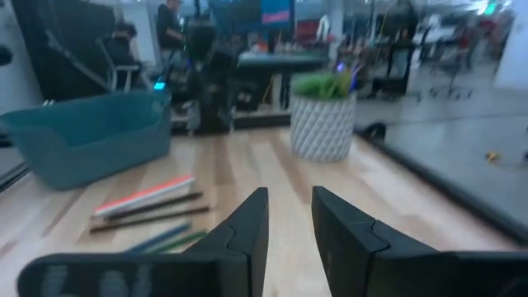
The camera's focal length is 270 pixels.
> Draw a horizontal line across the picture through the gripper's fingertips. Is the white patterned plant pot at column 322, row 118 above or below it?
above
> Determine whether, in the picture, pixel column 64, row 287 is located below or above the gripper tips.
below
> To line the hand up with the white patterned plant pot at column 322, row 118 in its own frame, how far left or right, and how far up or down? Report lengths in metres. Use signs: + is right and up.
0.099, -0.070
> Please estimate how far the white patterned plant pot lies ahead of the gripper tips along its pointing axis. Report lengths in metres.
0.409
